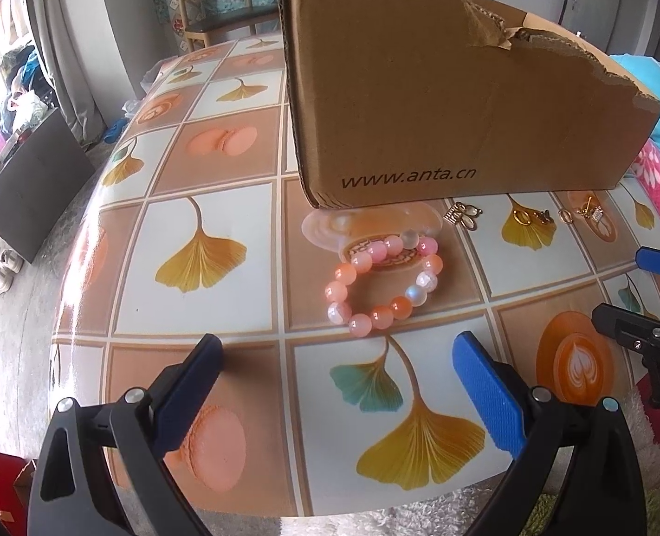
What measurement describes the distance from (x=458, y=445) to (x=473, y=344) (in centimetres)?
4.4

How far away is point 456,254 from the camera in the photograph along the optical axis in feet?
0.448

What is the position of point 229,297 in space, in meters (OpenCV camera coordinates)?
(-0.047, 0.014, 0.128)

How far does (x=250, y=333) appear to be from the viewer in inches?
4.71

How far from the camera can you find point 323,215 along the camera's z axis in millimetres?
151

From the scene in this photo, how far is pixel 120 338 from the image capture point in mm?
116

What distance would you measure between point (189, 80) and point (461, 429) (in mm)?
420

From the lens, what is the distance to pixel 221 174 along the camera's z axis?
0.564 feet

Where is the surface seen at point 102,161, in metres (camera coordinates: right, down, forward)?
(-1.090, -0.492, 0.966)

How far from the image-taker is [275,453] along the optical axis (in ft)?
0.308

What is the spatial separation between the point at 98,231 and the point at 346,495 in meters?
0.214

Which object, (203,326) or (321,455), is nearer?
(321,455)

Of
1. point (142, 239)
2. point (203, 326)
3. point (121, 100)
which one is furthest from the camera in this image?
point (121, 100)

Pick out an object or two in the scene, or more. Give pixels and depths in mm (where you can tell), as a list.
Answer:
- open cardboard box (452, 101)
- pink bead bracelet (384, 282)
- table (196, 325): 121 mm

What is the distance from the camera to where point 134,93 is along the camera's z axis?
0.981 m

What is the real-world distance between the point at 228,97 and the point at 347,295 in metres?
0.234

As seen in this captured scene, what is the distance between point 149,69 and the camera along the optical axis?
104.0cm

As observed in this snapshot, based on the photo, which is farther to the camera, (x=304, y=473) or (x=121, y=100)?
(x=121, y=100)
